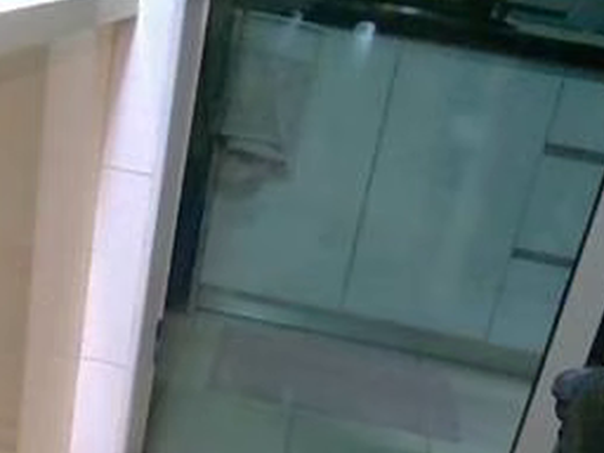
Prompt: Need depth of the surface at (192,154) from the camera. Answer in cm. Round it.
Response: Maybe 127 cm.

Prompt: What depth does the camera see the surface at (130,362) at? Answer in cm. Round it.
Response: The camera is 121 cm from the surface at (130,362).

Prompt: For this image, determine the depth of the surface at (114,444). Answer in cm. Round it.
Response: Depth: 125 cm.

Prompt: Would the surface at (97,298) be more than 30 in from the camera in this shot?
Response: Yep.

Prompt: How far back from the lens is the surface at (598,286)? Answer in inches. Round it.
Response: About 50 in.

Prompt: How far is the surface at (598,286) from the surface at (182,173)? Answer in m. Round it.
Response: Close to 0.54 m.

